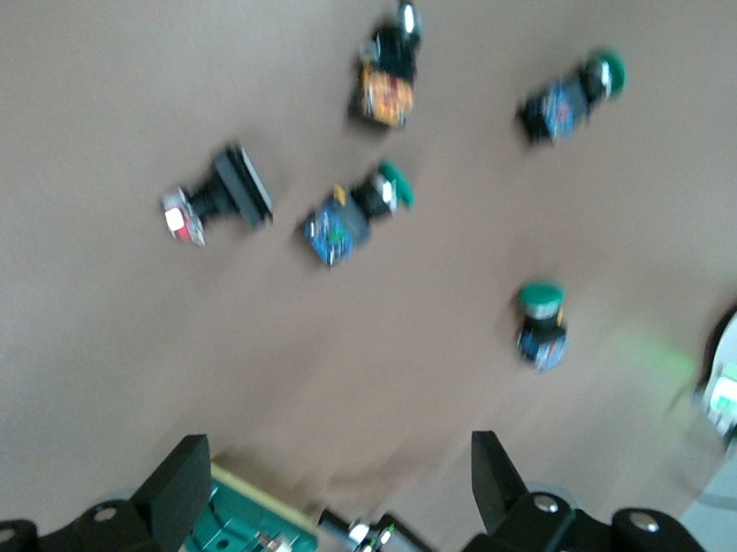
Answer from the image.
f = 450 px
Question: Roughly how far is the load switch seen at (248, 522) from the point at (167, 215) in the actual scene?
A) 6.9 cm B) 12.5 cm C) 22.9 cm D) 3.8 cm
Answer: C

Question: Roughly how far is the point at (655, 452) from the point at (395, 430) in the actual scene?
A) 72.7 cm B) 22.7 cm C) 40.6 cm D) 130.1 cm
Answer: C

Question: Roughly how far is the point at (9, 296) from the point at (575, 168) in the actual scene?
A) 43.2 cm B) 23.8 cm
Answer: A

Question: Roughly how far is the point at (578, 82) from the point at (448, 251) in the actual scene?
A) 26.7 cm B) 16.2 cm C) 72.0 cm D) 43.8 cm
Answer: B

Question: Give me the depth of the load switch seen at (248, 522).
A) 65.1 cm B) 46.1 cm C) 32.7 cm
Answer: C

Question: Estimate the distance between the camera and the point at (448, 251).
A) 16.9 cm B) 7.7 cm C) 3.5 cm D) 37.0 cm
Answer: D

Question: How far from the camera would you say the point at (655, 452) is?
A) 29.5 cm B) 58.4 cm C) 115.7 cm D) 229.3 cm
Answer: B

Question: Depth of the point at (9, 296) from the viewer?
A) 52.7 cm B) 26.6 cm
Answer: B

